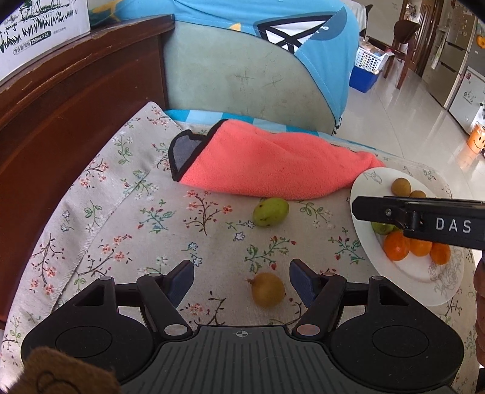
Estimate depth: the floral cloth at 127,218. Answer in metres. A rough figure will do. The floral cloth at 127,218 appears at a camera distance of 0.22 metres.
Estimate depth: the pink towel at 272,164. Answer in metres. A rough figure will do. The pink towel at 272,164 appears at a camera distance of 0.25 metres.
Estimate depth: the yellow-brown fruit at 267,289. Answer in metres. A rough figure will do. The yellow-brown fruit at 267,289 appears at a camera distance of 0.17 metres.
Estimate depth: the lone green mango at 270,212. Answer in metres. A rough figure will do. The lone green mango at 270,212 appears at a camera distance of 0.22 metres.
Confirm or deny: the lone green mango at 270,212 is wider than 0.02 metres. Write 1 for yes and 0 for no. 1
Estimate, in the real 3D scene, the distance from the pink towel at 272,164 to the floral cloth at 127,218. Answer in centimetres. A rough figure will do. Taking depth into account, the pink towel at 272,164 and the floral cloth at 127,218 are 17 centimetres apart.
